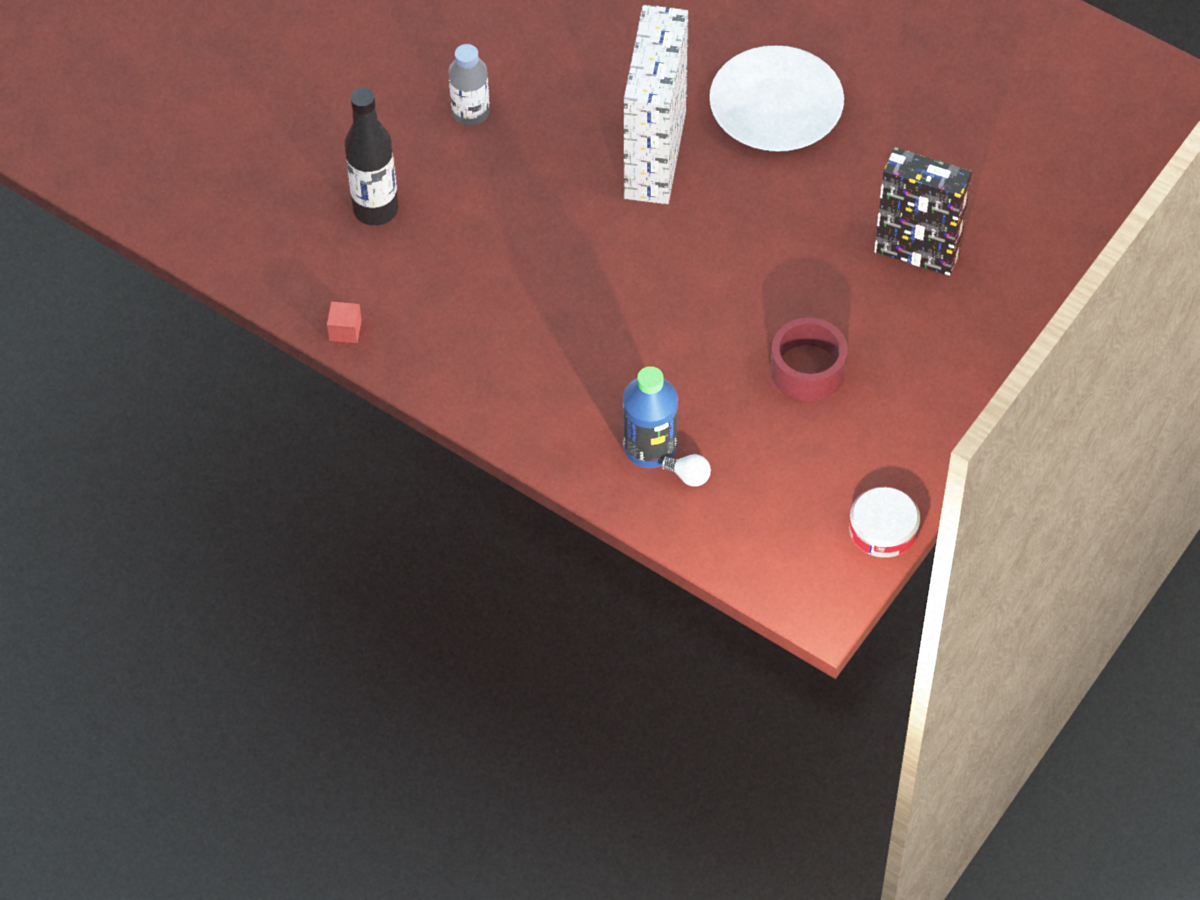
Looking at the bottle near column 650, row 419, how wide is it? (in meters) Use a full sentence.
Edge to edge, the bottle near column 650, row 419 spans 0.07 meters.
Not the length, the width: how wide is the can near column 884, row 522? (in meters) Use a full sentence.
Side to side, the width of the can near column 884, row 522 is about 0.09 meters.
